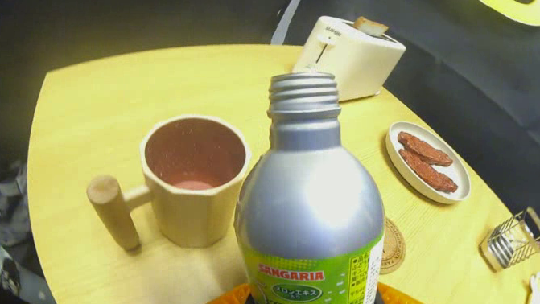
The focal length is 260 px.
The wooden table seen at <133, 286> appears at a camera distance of 196 mm.
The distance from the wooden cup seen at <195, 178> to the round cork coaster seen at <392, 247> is 256 mm.
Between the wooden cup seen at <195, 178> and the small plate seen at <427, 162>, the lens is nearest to the wooden cup.
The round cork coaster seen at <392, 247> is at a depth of 278 mm.
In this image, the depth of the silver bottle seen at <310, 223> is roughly 81 mm.
